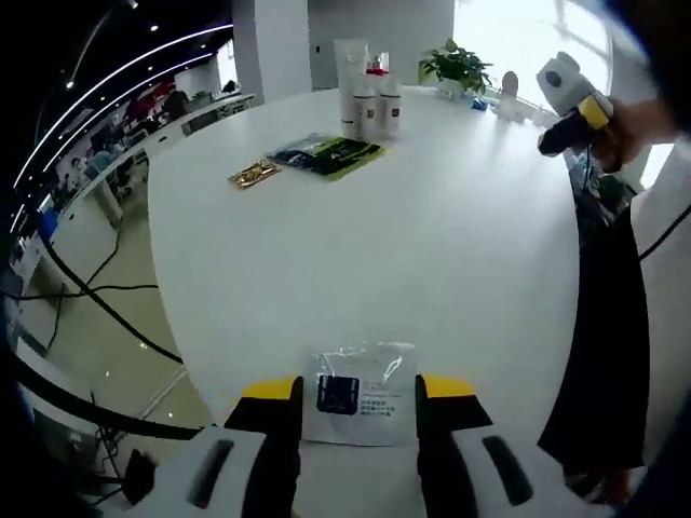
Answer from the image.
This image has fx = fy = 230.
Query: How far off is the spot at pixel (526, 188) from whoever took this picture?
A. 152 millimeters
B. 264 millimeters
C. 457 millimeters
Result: B
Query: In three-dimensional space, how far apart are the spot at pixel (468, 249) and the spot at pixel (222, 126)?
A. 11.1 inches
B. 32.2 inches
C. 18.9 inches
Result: B
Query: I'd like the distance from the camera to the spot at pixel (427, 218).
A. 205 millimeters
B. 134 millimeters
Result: A
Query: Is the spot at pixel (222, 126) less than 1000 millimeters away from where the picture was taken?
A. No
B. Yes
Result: B
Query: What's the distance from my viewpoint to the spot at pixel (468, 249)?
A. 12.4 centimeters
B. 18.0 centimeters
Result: B
